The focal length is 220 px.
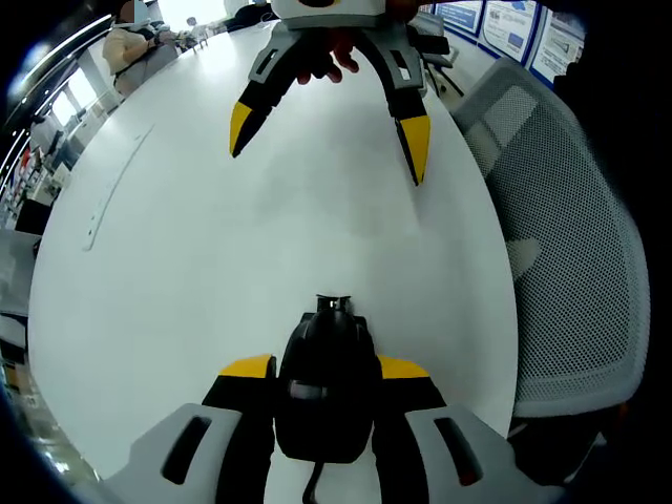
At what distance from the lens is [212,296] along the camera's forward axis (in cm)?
17.7

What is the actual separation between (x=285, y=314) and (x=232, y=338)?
0.051m

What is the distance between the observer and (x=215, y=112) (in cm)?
28.9

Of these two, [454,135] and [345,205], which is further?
[454,135]

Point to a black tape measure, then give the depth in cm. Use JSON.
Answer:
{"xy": [329, 378], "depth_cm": 8.1}

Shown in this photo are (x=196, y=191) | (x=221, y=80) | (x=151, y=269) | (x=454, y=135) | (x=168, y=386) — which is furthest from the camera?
(x=221, y=80)

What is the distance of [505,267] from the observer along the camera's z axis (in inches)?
7.28

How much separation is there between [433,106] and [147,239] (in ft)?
1.543

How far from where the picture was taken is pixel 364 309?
0.174m

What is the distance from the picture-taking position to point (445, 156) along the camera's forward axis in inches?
9.37

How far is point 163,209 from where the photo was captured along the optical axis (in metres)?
0.216

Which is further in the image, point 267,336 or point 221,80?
point 221,80

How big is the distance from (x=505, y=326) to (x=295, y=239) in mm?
226

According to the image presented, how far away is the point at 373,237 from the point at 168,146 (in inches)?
14.25

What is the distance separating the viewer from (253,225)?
7.94 inches

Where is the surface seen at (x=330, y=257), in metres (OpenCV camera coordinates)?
(-0.001, 0.001, 0.190)

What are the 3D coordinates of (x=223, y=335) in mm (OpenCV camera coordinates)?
(-92, 67, 165)

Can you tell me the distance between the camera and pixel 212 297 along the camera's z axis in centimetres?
17.7

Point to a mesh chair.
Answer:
[572,263]
